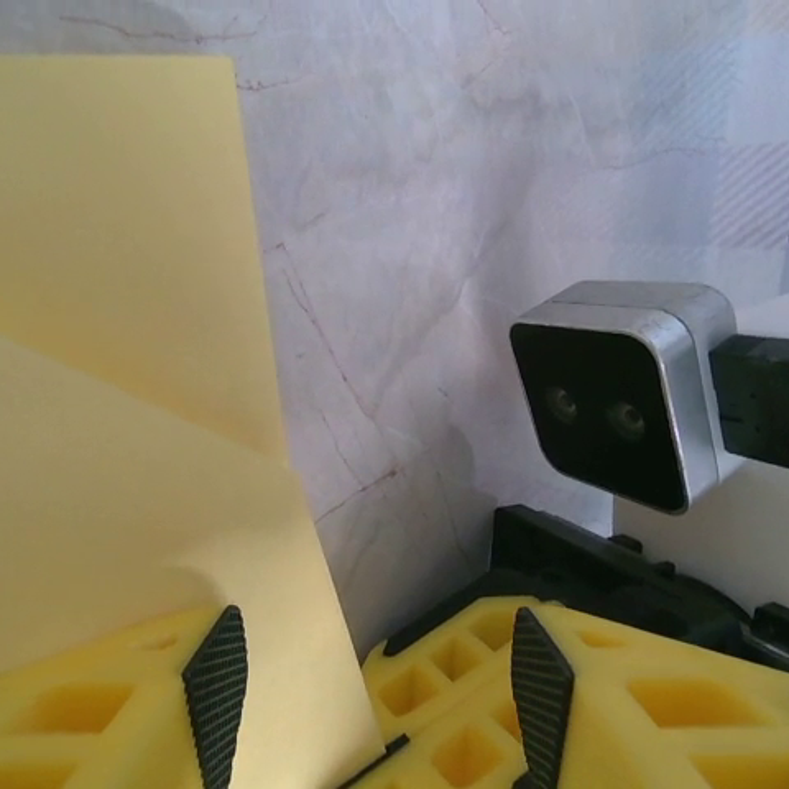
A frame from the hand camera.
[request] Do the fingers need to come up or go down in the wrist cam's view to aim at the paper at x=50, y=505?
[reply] up
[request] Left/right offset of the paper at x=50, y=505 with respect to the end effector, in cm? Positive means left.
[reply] 4.0
